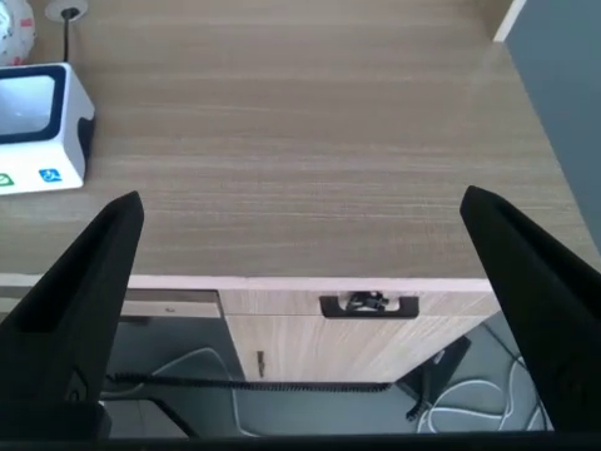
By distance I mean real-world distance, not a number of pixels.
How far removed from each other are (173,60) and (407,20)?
336 mm

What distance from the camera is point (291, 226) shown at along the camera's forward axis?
402mm

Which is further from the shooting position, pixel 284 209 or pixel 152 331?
pixel 152 331

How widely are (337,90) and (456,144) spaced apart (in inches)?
6.03

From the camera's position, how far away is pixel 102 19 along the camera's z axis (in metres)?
0.55

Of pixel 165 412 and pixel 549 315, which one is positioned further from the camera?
pixel 165 412

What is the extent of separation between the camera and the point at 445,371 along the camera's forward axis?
39.98 inches

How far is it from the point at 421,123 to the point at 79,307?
472mm

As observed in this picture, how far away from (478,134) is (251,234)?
0.29m

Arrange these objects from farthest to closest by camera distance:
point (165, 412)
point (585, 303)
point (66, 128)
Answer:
point (165, 412) → point (66, 128) → point (585, 303)

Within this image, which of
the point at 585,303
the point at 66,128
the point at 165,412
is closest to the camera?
the point at 585,303

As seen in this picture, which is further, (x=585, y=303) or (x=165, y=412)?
(x=165, y=412)

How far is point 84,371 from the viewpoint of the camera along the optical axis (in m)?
0.08

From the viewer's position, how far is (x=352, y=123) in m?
0.48

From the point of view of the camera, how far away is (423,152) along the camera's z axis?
0.47 m

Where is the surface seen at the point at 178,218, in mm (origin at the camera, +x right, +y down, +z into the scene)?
(-120, -7, 393)

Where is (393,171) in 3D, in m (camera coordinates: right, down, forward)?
(0.100, -0.059, 0.450)

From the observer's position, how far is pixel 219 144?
1.463 ft

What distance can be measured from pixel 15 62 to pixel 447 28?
21.98 inches

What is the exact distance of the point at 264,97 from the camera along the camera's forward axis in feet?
1.61

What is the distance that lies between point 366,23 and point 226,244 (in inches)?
15.75

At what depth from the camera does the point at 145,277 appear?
0.36 metres

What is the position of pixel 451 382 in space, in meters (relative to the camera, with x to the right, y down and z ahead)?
(0.365, 0.383, 1.022)
